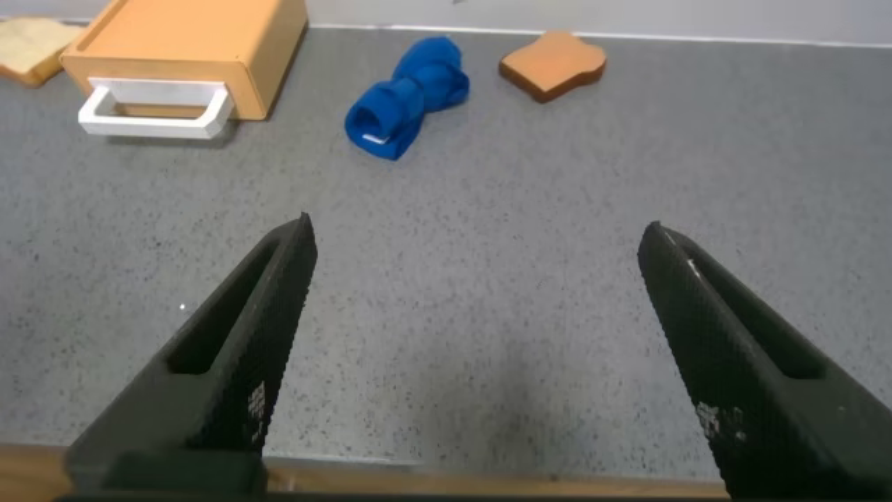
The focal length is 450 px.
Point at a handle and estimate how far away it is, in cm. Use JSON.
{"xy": [174, 92], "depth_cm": 48.2}
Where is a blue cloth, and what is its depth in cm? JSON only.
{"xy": [428, 84], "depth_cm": 49.8}
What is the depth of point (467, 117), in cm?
52.5
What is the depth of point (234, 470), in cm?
6.1
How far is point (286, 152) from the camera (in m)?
0.492
